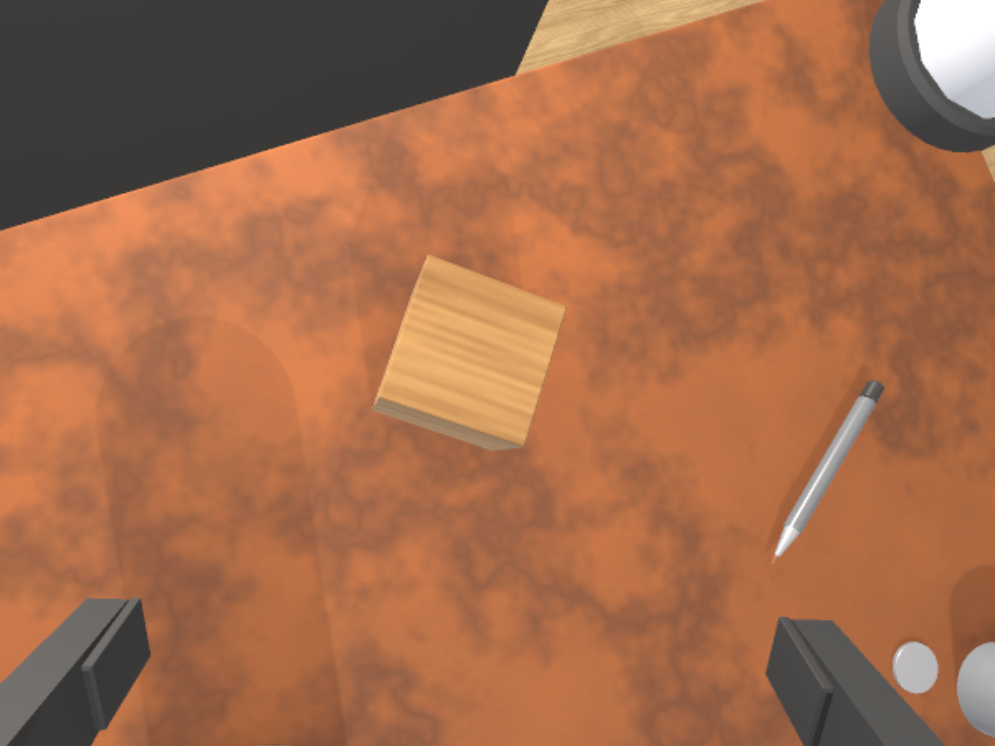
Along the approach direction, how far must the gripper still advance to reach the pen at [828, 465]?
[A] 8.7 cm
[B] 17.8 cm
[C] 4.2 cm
B

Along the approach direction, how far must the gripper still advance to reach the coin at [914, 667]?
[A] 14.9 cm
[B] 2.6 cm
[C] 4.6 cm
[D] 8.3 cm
A

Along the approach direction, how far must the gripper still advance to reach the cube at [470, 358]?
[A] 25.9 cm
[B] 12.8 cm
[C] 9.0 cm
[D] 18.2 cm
B

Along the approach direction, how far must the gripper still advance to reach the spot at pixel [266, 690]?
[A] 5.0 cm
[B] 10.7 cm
B

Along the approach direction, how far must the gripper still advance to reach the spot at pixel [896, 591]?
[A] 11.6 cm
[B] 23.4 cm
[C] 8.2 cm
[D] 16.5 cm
D

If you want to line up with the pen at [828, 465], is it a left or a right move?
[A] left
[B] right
B

